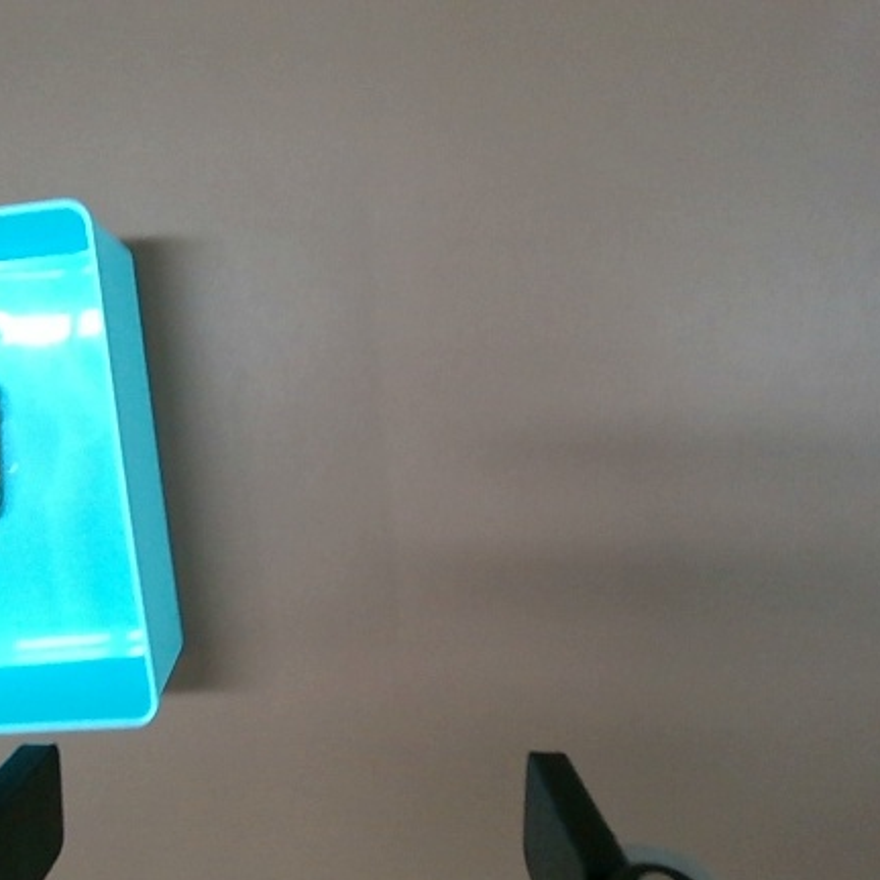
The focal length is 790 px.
Estimate how much forward motion is left before the fingertips draw level with the bin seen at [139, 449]. (Unit: millimeters) Just the number.
368
In the image from the wrist camera, what shift lines the gripper up on the bin (millimeters)? Just the number. Use signs: + is right and down.
(-127, -62)
